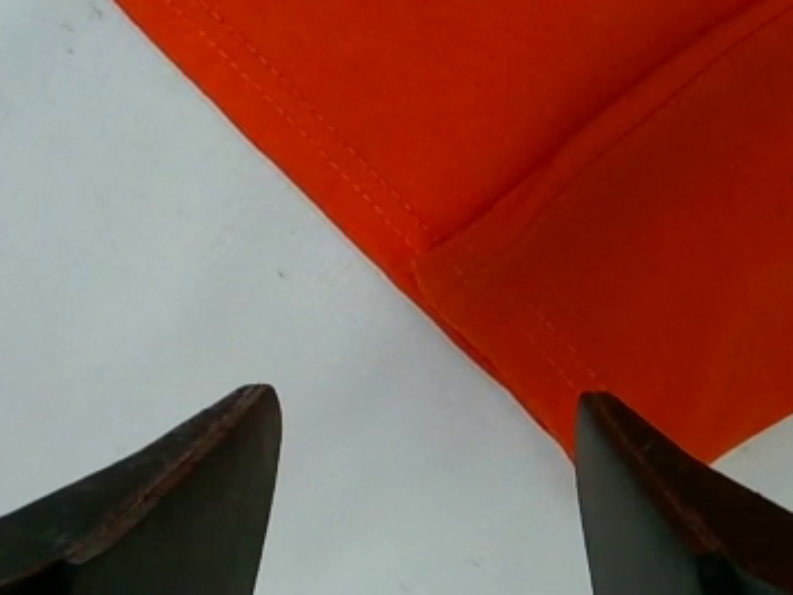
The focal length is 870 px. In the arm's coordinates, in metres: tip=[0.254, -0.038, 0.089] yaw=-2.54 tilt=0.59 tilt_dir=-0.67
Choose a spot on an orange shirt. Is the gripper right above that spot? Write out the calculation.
Orange shirt: at (645, 52)
Where the gripper would land: (490, 288)
Error right in the picture ≈ 0.034 m
Error up in the picture ≈ 0.057 m
Picture right, in the arm's axes = (cos(yaw), sin(yaw)) = (cos(-2.54), sin(-2.54)) = (-0.824, -0.566)
Picture up, in the arm's axes = (-sin(yaw), cos(yaw)) = (0.566, -0.824)
Move = error right × picture right + error up × picture up = 0.034 × (-0.824, -0.566) + 0.057 × (0.566, -0.824) = (0.004, -0.066) m
Goal = tip + move = (0.254, -0.038) + (0.004, -0.066) = (0.258, -0.104) m
Length of the move = √(0.004² + (-0.066)²) = 0.066 m
Lined up (within 0.02 m)? 0.066 ≥ 0.02, so no
